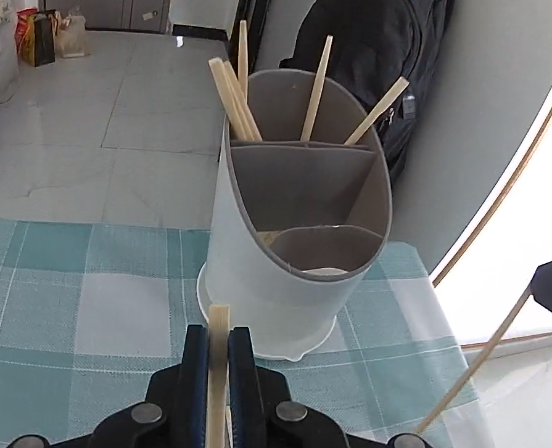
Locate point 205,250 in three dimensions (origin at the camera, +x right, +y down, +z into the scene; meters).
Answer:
(-0.064, 0.024, 0.341)

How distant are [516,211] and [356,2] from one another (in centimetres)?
33.9

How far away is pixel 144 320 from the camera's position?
268 millimetres

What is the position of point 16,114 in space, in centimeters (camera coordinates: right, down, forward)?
(-93.1, -42.4, 112.2)

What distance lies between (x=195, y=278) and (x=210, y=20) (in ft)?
7.682

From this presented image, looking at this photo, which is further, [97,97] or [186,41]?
[186,41]

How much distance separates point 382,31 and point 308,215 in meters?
0.283

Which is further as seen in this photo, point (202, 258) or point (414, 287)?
point (414, 287)

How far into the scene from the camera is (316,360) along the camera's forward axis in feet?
0.947

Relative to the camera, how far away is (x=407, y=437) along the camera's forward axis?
68 mm

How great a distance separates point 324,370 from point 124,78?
1.624m

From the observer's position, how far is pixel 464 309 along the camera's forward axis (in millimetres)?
596

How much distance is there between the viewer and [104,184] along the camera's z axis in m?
0.985

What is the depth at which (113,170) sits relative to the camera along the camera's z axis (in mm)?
1038

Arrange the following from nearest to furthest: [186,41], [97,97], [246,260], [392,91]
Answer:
1. [246,260]
2. [392,91]
3. [97,97]
4. [186,41]

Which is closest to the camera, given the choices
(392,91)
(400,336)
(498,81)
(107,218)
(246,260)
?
(246,260)

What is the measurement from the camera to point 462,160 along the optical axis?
44.9 cm

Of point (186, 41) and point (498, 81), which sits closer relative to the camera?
point (498, 81)

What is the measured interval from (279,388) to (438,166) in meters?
0.483

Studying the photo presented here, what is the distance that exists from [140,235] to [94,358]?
0.425 feet

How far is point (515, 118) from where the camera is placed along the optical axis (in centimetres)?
36.2

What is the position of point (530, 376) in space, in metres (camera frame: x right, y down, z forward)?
(0.814, 0.445, 0.919)

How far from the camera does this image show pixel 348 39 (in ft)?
1.462
